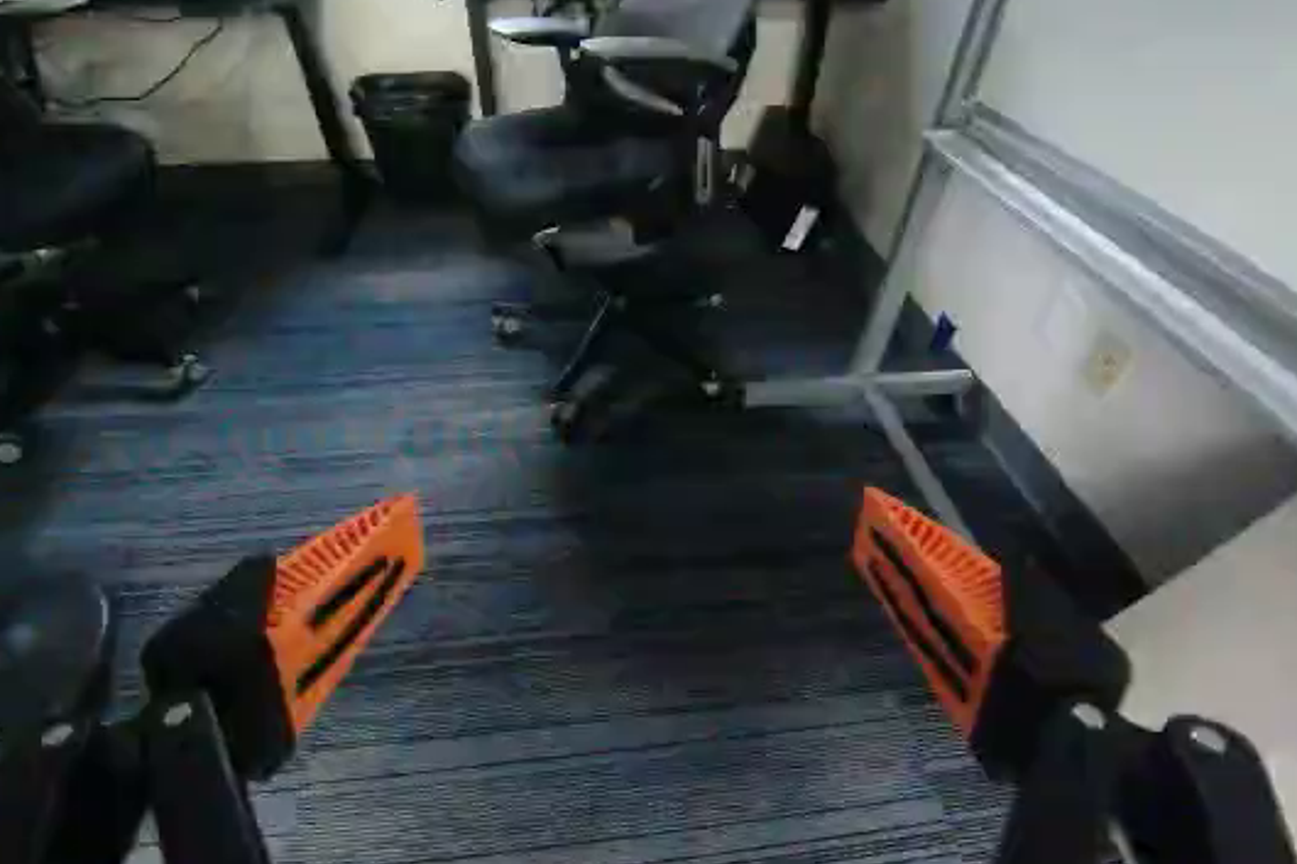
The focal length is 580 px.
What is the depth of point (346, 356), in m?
1.51
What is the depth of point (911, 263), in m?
1.09
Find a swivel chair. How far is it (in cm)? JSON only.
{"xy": [635, 104], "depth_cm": 133.3}
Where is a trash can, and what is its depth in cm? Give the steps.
Position in the image: (412, 128)
Edge pixels: (408, 72), (408, 199)
Size in the image = 199 − 72 = 127 px
Real size ≈ 42.8 cm
Depth = focal length × real size ÷ size in the image = 580 × 42.8 ÷ 127 = 195.5 cm
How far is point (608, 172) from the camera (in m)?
1.10
